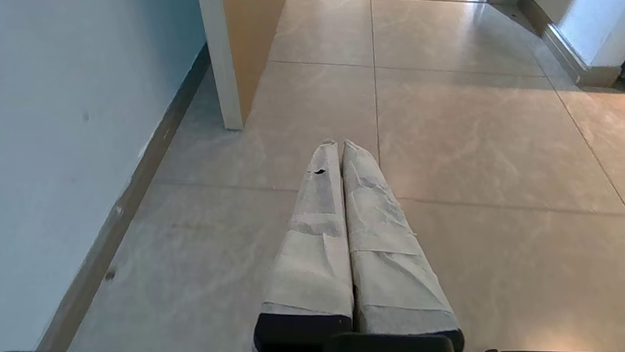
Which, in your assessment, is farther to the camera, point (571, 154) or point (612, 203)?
point (571, 154)

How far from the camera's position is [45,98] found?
60.9 cm

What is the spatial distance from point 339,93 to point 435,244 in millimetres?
616

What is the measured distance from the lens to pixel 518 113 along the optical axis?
1.206m

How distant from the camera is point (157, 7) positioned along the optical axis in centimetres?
96.4

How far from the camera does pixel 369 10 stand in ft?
5.597

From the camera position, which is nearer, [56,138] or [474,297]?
[56,138]

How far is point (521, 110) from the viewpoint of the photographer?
122.1 cm

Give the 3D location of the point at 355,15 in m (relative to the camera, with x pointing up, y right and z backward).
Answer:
(0.711, 0.188, -1.667)

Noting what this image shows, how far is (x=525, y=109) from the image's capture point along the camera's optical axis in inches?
48.26

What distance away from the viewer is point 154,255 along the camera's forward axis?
83.1cm

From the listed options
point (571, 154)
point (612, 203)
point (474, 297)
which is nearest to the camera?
point (474, 297)

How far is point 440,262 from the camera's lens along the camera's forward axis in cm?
83.8

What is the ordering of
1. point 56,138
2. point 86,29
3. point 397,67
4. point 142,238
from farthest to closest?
point 397,67 > point 142,238 > point 86,29 > point 56,138

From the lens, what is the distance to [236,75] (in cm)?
99.3

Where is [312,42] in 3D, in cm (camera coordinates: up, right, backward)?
(53.3, 0.0, -149.8)

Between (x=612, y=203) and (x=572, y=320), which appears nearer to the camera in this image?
(x=572, y=320)

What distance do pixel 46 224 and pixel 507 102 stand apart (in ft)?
4.275

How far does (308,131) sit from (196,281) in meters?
0.540

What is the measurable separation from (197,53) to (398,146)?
750 mm

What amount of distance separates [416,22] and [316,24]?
17.13 inches

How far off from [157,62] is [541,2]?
155.2 cm

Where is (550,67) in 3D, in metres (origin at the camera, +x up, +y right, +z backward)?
(0.401, 0.878, -1.399)
